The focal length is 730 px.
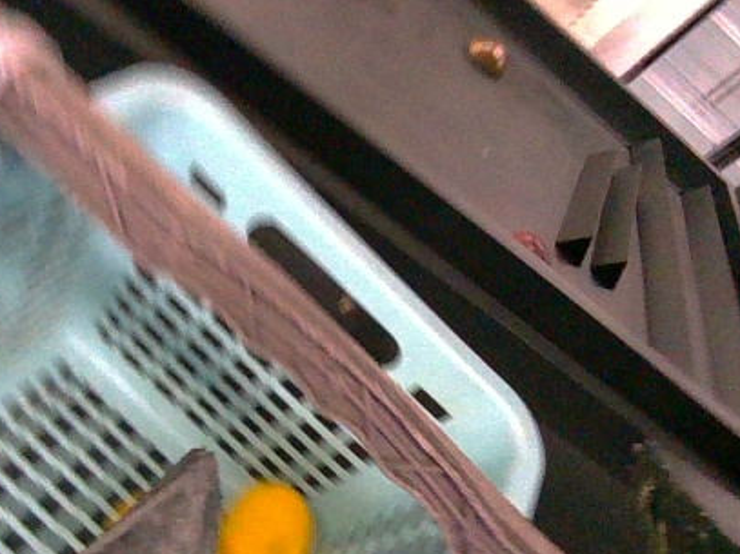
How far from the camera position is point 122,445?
43.5cm

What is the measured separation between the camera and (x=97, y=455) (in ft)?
1.381

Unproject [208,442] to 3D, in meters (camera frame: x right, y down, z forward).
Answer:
(-0.101, 0.103, 0.447)

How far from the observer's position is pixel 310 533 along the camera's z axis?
0.433 metres

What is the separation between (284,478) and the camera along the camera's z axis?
1.444 feet

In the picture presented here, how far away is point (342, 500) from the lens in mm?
426

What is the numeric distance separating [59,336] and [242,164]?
0.181 metres

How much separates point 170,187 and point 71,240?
0.681ft

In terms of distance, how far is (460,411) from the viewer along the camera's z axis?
383 millimetres

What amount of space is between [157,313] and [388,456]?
0.883ft

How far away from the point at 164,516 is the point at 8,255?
0.251 metres

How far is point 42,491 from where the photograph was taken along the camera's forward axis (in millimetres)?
395

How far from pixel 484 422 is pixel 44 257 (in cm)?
23.3

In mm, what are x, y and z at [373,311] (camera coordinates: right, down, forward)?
(2, 18, 369)

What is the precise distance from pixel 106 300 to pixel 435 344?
197 mm

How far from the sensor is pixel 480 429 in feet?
1.247

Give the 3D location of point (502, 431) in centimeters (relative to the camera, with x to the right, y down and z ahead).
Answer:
(6.8, 7.9, 37.0)

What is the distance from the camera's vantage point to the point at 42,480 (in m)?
0.382
